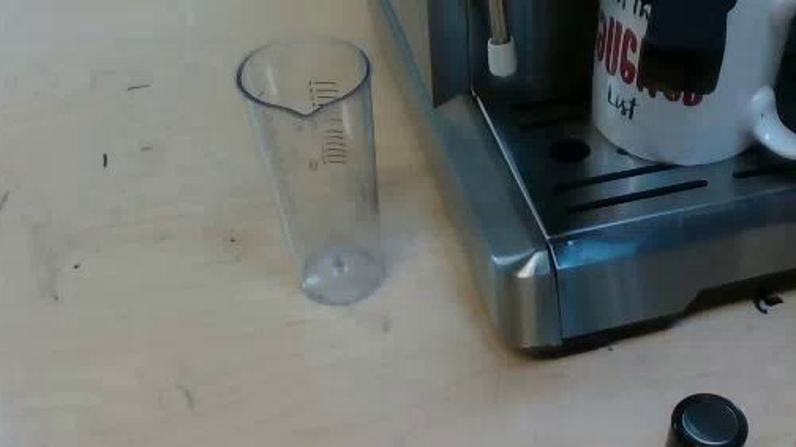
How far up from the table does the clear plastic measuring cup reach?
11.1 centimeters.
